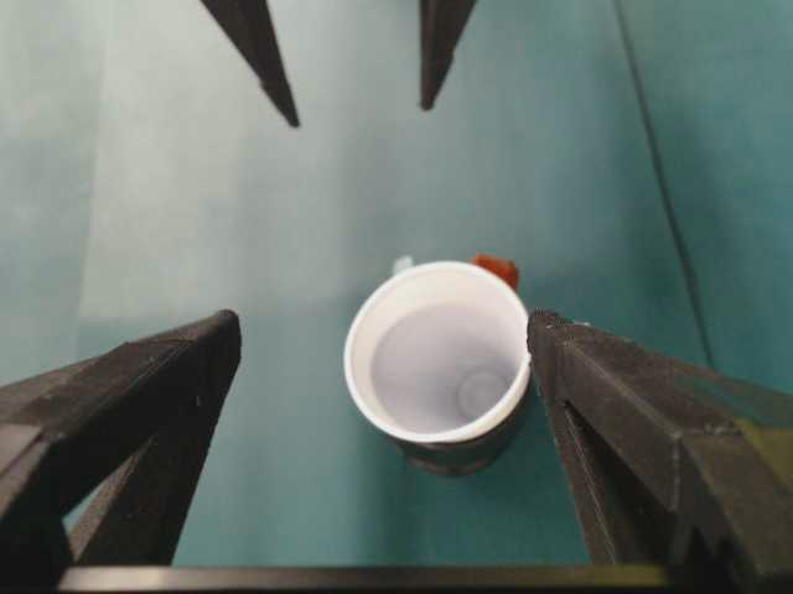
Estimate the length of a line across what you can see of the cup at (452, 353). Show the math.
True size ≈ 7.9 cm
Edge pixels: (384, 432), (511, 287)
Size in pixels = √((511 - 384)² + (432 - 287)²) = 193 px
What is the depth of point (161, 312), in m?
0.437
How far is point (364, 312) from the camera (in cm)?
34.2
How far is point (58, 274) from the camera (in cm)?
45.2
